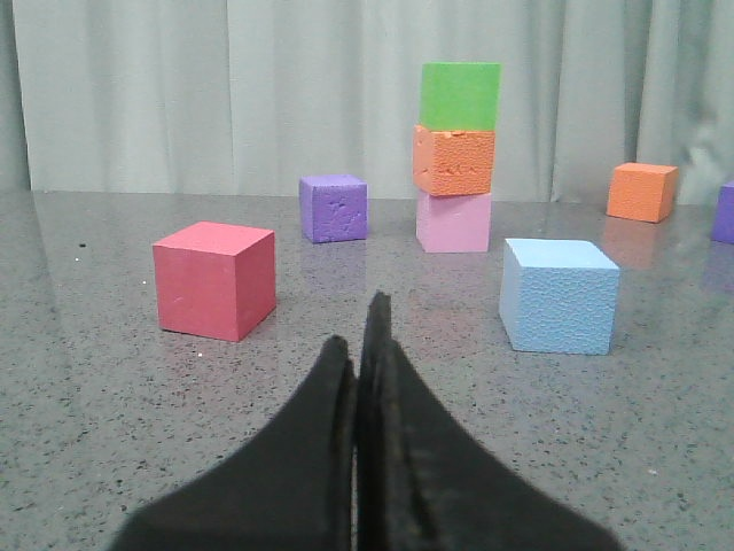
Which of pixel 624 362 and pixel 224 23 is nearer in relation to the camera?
pixel 624 362

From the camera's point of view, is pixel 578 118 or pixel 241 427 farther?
pixel 578 118

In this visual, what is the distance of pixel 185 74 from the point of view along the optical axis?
75.7 cm

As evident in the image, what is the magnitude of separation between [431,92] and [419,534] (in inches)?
19.25

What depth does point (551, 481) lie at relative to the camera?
250 millimetres

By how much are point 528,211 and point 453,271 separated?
0.872 ft

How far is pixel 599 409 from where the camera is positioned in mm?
303

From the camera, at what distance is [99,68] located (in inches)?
29.90

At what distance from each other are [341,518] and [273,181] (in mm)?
751

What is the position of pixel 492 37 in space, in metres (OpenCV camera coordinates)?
(0.160, -0.273, 0.728)

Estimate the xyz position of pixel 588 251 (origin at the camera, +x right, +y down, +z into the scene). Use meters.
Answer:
(0.146, 0.001, 0.374)

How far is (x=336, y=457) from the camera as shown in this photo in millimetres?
78

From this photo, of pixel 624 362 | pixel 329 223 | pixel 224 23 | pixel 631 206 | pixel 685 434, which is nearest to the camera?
pixel 685 434

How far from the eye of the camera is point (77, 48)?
75.4 cm

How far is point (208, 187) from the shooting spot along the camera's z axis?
80.0 centimetres

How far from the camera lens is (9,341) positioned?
1.209 ft

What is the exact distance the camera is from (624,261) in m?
0.541

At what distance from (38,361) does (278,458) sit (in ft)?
1.095

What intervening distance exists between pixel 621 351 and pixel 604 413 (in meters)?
0.080

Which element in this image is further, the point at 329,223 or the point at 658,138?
the point at 658,138

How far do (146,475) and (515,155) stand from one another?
2.106 ft

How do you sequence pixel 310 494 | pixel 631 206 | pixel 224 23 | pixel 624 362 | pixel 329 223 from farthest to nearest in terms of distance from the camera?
pixel 224 23
pixel 631 206
pixel 329 223
pixel 624 362
pixel 310 494

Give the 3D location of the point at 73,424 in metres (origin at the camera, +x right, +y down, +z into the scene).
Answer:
(-0.148, 0.087, 0.285)
